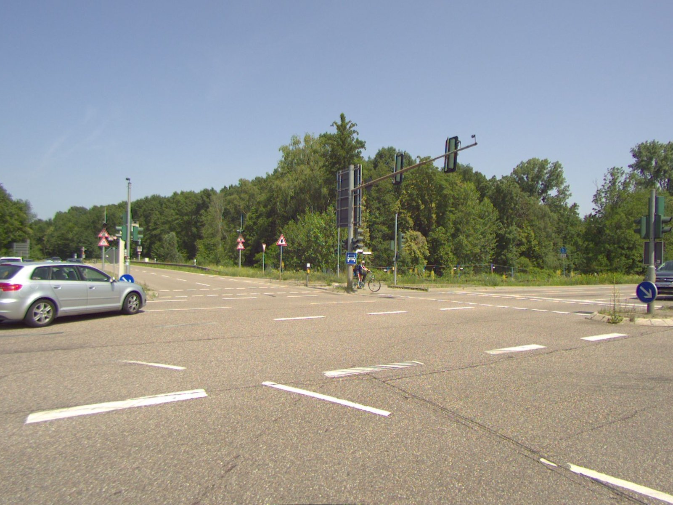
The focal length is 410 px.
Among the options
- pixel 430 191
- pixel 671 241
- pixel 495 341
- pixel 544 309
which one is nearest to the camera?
pixel 495 341

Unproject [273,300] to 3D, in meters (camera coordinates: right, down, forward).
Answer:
(-2.32, 1.67, 15.01)

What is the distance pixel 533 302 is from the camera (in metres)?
15.6

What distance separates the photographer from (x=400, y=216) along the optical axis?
79386 mm

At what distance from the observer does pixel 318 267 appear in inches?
1690

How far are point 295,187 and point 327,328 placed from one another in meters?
56.2

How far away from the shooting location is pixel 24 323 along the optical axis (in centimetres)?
887

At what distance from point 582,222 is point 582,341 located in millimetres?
65442

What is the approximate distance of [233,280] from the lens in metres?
27.6

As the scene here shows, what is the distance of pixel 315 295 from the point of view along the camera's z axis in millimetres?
17674

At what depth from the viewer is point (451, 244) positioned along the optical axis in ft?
218

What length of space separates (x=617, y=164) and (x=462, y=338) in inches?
2715

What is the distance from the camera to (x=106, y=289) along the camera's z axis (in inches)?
412

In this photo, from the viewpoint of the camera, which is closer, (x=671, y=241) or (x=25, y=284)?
(x=25, y=284)

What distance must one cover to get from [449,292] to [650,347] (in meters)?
13.2

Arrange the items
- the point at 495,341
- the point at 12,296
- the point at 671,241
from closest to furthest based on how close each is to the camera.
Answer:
the point at 495,341 < the point at 12,296 < the point at 671,241

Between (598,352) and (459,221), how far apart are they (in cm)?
6419

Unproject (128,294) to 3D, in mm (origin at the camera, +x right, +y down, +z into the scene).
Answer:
(-5714, 1107, 11192)

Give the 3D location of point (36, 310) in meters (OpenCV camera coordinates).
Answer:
(-6.59, 1.22, 8.87)

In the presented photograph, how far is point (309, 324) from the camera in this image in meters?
9.42

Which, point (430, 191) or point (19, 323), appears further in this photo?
point (430, 191)

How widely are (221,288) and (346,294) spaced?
674 cm

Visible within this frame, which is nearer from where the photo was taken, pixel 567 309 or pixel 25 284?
pixel 25 284
